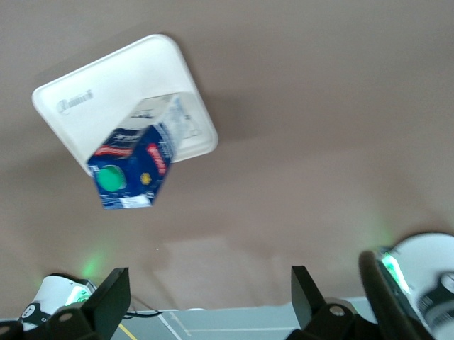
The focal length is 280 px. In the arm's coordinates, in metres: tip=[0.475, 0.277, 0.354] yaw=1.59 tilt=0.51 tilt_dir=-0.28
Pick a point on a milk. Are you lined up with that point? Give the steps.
Milk: at (131, 170)
Spot straight below the gripper: (253, 87)
Offset right in the picture ≈ -0.129 m
Offset up in the picture ≈ -0.041 m
Picture right, in the arm's axes = (cos(yaw), sin(yaw)) = (cos(1.59), sin(1.59)) = (-0.019, 1.000)
Picture up, in the arm's axes = (-sin(yaw), cos(yaw)) = (-1.000, -0.019)
Move = offset right * picture right + offset up * picture up = -0.129 * (-0.019, 1.000) + (-0.041) * (-1.000, -0.019) = (0.043, -0.128) m
New position = tip + move = (0.475, 0.277) + (0.043, -0.128) = (0.518, 0.149) m
Distance to move = sqrt(0.043^2 + (-0.128)^2) = 0.135 m
Lined up (within 0.02 m)? 0.135 >= 0.02, so no
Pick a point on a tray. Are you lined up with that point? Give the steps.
Tray: at (93, 85)
Spot straight below the gripper: (253, 87)
Offset right in the picture ≈ -0.277 m
Offset up in the picture ≈ -0.001 m
Picture right, in the arm's axes = (cos(yaw), sin(yaw)) = (cos(1.59), sin(1.59)) = (-0.019, 1.000)
Picture up, in the arm's axes = (-sin(yaw), cos(yaw)) = (-1.000, -0.019)
Move = offset right * picture right + offset up * picture up = -0.277 * (-0.019, 1.000) + (-0.001) * (-1.000, -0.019) = (0.006, -0.277) m
New position = tip + move = (0.475, 0.277) + (0.006, -0.277) = (0.481, 0.000) m
Distance to move = sqrt(0.006^2 + (-0.277)^2) = 0.277 m
Lined up (within 0.02 m)? 0.277 >= 0.02, so no
